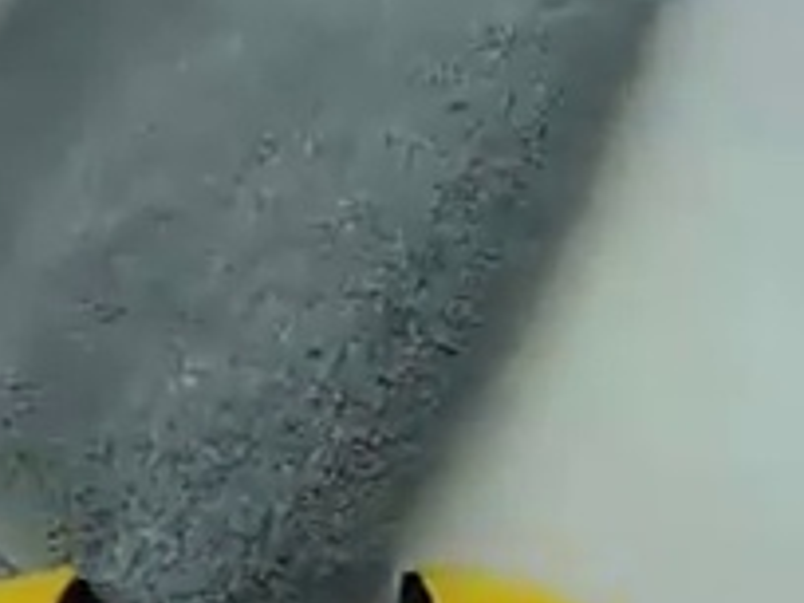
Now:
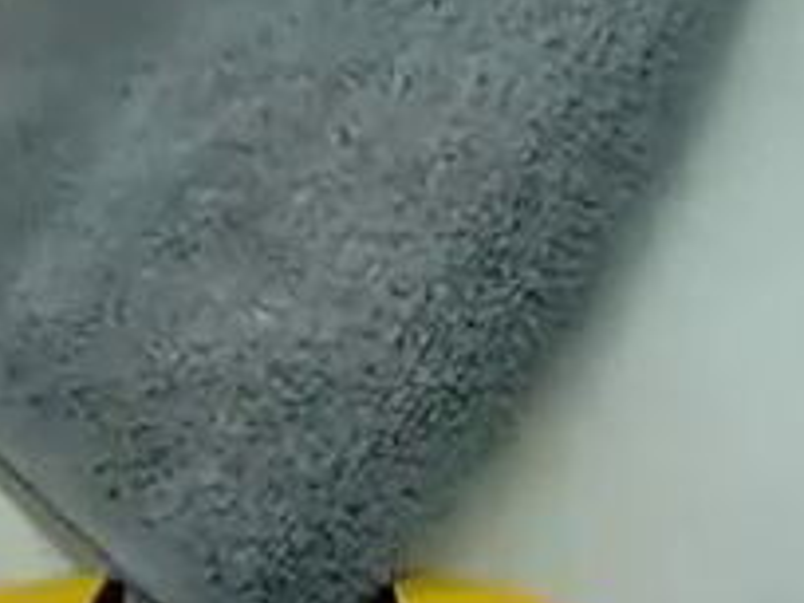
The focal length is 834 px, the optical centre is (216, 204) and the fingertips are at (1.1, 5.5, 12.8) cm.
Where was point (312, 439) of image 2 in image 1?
[242, 497]
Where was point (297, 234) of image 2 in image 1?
[217, 297]
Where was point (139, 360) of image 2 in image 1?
[78, 425]
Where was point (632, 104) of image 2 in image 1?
[533, 160]
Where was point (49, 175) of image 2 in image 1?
out of view
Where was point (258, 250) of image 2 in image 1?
[181, 314]
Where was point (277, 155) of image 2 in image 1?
[196, 223]
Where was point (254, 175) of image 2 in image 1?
[175, 242]
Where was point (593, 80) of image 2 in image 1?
[494, 140]
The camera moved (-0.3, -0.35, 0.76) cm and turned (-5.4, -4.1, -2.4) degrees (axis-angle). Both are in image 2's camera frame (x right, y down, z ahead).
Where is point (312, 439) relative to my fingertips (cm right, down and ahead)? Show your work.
Match in image 1: (242, 497)
Lens distortion: too large to triangulate
Estimated depth ≈ 12.1 cm
Right of the camera = (x - centre x) · depth / focal length = (312 - 216) · 12.1 / 834 = 1.4 cm
Down from the camera = (y - centre y) · depth / focal length = (439 - 204) · 12.1 / 834 = 3.4 cm
Offset = (right, down, depth) - fingertips = (1.4, 3.4, 12.1) - (1.1, 5.5, 12.8) = (0.3, -2.1, -0.7) cm
Between the fingers? no
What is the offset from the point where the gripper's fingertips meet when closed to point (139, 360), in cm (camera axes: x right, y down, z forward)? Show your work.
Match in image 1: (78, 425)
Lens distortion: too large to triangulate
Estimated depth ≈ 14.2 cm
Right of the camera = (x - centre x) · depth / focal length = (139 - 216) · 14.2 / 834 = -1.3 cm
Down from the camera = (y - centre y) · depth / focal length = (360 - 204) · 14.2 / 834 = 2.7 cm
Offset = (right, down, depth) - fingertips = (-1.3, 2.7, 14.2) - (1.1, 5.5, 12.8) = (-2.4, -2.8, 1.4) cm
Between the fingers? no
